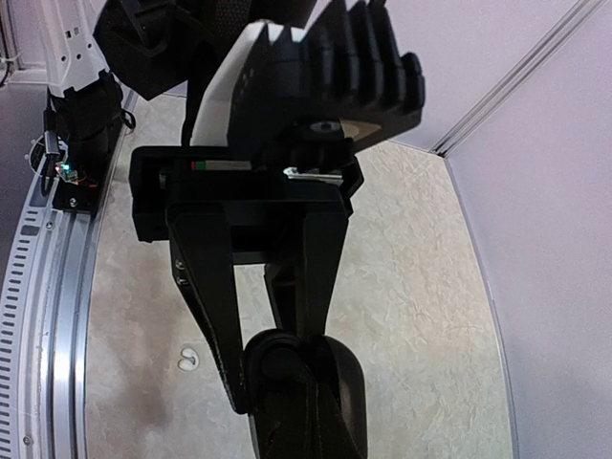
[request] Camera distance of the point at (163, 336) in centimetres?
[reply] about 35.1 centimetres
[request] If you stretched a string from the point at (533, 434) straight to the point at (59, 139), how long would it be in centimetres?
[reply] about 93.8 centimetres
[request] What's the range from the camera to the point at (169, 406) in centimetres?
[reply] about 31.5 centimetres
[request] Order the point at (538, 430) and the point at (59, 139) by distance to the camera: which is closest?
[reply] the point at (59, 139)
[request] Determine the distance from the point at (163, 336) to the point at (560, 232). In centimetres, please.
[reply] about 68.1 centimetres
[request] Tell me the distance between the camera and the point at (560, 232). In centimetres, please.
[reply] about 49.3 centimetres
